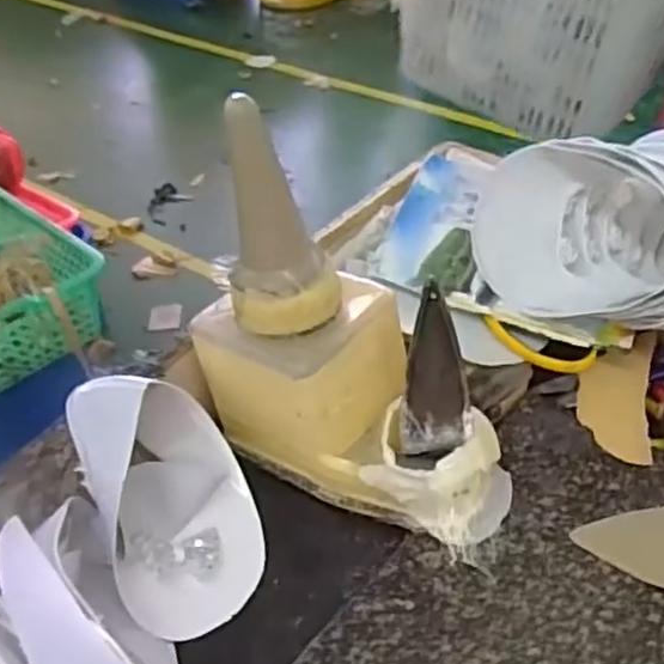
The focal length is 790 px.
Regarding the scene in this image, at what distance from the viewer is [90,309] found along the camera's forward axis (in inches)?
45.42

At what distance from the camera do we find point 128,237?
2.230 metres

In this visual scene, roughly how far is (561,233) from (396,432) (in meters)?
0.200

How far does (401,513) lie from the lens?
1.694ft

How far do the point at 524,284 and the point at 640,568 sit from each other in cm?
23.3

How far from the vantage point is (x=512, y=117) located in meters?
1.291

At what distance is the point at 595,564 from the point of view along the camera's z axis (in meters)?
0.482

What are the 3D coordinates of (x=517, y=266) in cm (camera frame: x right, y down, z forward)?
(14.2, -4.8, 61.0)

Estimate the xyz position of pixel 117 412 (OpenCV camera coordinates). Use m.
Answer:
(-0.133, 0.051, 0.495)

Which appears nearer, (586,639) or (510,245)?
(586,639)

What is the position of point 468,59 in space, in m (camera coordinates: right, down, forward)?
(0.211, -0.411, 1.272)

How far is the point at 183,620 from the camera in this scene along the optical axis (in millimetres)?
500

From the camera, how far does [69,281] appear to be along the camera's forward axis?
3.808 feet

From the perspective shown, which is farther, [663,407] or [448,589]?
[663,407]

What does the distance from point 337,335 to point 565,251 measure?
19.6 centimetres

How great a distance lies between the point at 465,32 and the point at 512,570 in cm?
96.6

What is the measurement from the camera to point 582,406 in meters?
0.574

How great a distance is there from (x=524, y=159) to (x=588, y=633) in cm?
32.8

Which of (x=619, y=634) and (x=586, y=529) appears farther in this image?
(x=586, y=529)

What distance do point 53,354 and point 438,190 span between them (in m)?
0.692

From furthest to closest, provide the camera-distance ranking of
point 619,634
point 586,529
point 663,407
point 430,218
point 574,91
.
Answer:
point 574,91, point 430,218, point 663,407, point 586,529, point 619,634

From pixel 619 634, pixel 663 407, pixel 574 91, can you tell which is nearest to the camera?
pixel 619 634

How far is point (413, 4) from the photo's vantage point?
4.173 ft
